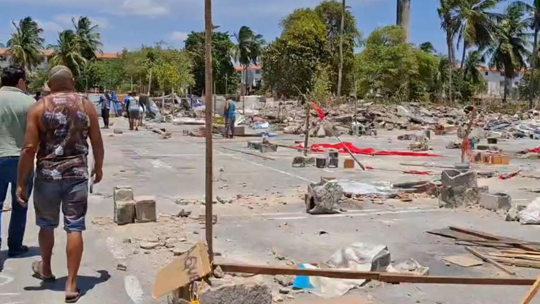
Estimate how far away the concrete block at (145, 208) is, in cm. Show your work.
Endpoints: (145, 196), (145, 222)
Physical size: about 31.5 cm
Size in the image = 222 - 196 = 26 px
Focal length: about 660 px
Depth = focal length * physical size / size in the image = 660 * 31.5 / 26 = 799.6 cm
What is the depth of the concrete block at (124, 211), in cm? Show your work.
Endpoints: (124, 200), (124, 224)
Physical size: about 28.2 cm
Size in the image = 224 - 200 = 24 px
Depth = focal length * physical size / size in the image = 660 * 28.2 / 24 = 775.5 cm
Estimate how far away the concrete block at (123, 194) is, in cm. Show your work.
Endpoints: (113, 193), (133, 193)
Physical size: about 25.5 cm
Size in the image = 133 - 113 = 20 px
Depth = focal length * physical size / size in the image = 660 * 25.5 / 20 = 841.5 cm
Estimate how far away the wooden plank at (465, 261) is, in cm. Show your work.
Endpoints: (444, 260), (482, 260)
Physical size: about 36.0 cm
Size in the image = 482 - 444 = 38 px
Depth = focal length * physical size / size in the image = 660 * 36.0 / 38 = 625.3 cm
